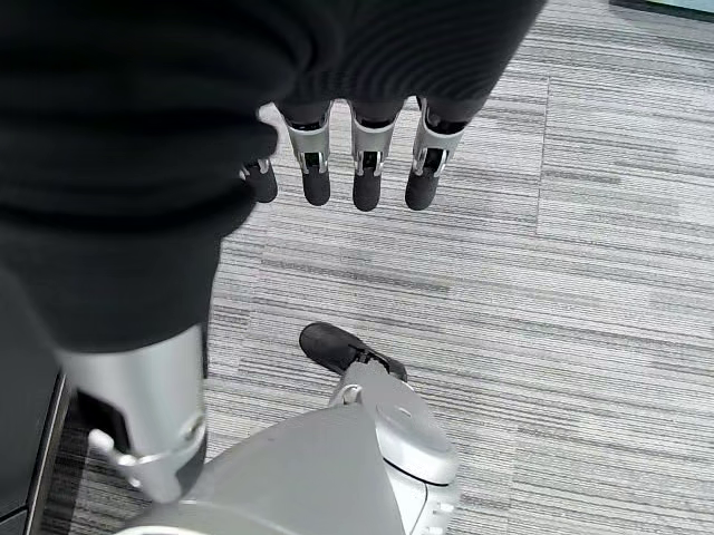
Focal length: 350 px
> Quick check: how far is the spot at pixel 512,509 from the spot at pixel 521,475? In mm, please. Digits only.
54
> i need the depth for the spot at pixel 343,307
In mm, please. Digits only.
609
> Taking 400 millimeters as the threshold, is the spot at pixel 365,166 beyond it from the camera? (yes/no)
no
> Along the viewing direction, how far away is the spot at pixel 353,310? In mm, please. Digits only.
607
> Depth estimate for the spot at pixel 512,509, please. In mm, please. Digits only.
546
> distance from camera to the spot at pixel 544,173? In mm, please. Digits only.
618
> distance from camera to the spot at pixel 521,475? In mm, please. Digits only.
552
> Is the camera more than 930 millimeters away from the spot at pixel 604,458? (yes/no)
no
